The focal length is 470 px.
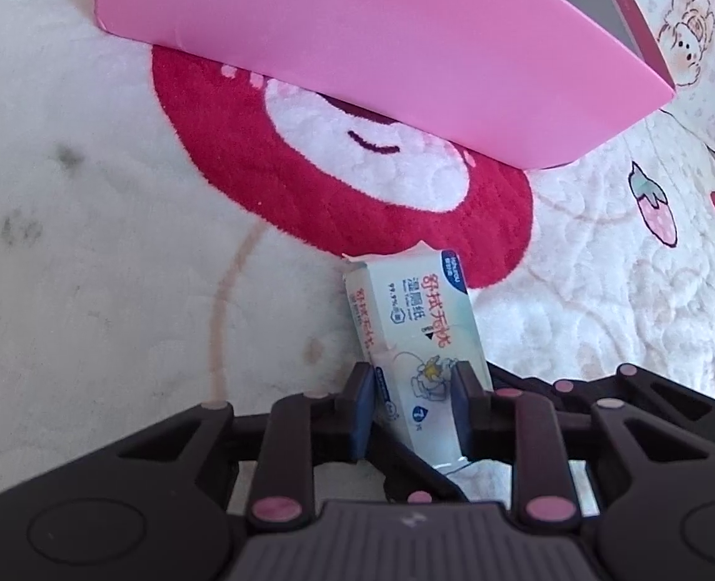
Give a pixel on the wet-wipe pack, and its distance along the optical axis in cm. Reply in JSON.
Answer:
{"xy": [417, 343], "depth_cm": 16.0}

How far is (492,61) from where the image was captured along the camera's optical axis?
0.188 m

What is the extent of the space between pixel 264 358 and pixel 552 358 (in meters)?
0.149

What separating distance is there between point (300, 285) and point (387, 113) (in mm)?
112

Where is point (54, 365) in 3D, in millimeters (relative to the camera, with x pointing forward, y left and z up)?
(126, 98, -25)

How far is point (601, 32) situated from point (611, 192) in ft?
0.597

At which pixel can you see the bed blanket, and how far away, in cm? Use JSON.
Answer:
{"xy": [64, 255], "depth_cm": 13.9}

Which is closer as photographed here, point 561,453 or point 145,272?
point 561,453

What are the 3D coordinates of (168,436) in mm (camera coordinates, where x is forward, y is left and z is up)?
(88, 40, -30)

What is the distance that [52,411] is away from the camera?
120mm

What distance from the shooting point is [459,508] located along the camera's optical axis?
62mm

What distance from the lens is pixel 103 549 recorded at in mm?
51

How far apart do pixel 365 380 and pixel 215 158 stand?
0.110 m

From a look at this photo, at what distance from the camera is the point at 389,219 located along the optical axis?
20.9cm

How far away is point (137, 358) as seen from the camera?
0.140 metres

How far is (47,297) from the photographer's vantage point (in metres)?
0.132

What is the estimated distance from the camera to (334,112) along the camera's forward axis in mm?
218

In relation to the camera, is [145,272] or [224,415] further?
[145,272]

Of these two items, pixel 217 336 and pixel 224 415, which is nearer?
pixel 224 415
